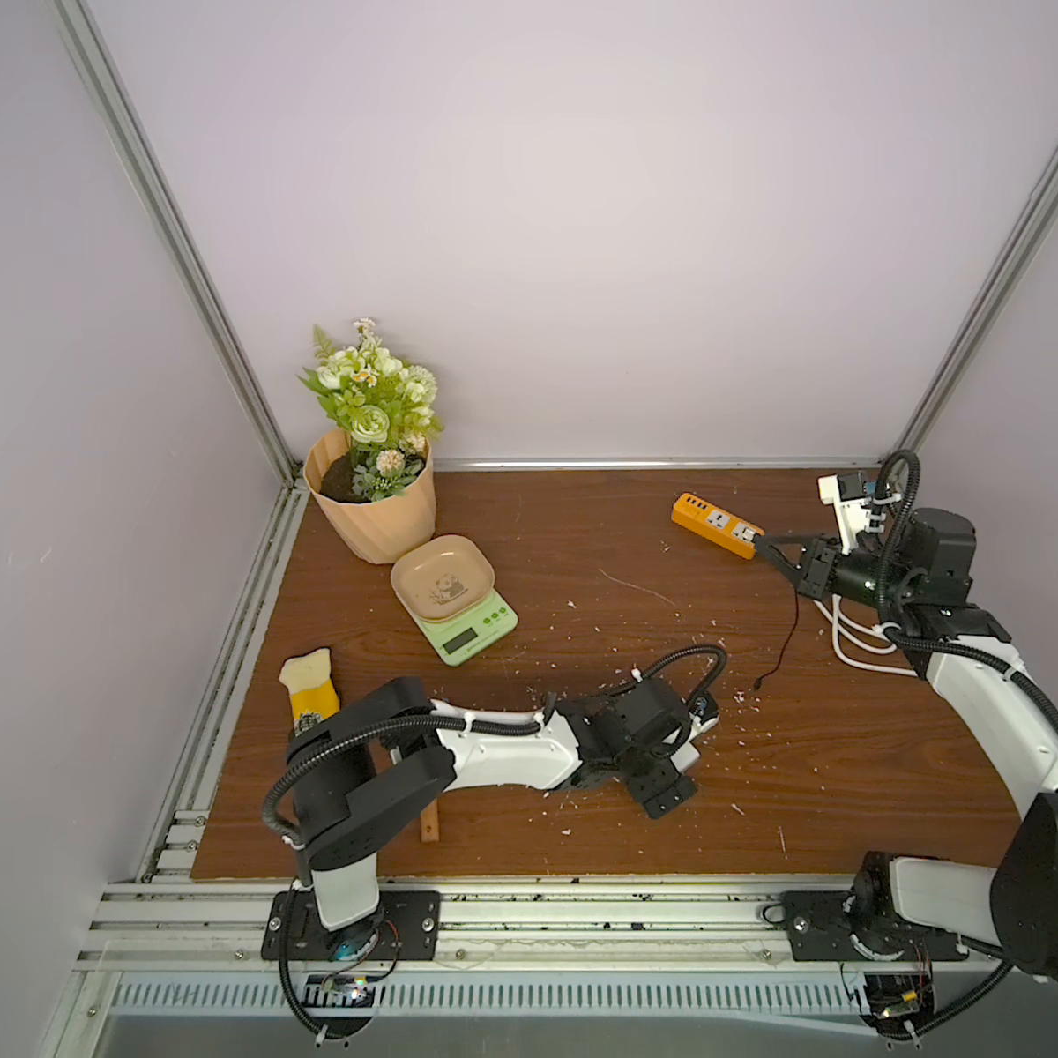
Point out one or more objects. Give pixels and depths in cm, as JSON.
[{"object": "beige panda scale bowl", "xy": [443, 576], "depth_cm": 102.9}, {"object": "aluminium front rail frame", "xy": [488, 925], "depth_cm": 76.6}, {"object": "beige flower pot", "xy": [402, 527], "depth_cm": 99.2}, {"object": "green white artificial flowers", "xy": [385, 406], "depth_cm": 94.0}]
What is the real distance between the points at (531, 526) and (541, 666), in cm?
27.9
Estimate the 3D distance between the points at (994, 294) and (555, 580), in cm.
79.8
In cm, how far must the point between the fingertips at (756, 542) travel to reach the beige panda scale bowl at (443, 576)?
49.5
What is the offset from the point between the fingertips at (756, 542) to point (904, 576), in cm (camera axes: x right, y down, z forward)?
9.8, 2.9, -15.5
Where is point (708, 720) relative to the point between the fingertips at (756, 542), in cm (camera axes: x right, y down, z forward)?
-6.5, 21.5, -2.0
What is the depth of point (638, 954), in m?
0.74
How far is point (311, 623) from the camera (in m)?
1.03
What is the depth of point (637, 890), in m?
0.79
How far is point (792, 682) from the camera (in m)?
0.96
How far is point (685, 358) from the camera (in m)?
1.07
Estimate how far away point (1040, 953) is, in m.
0.42
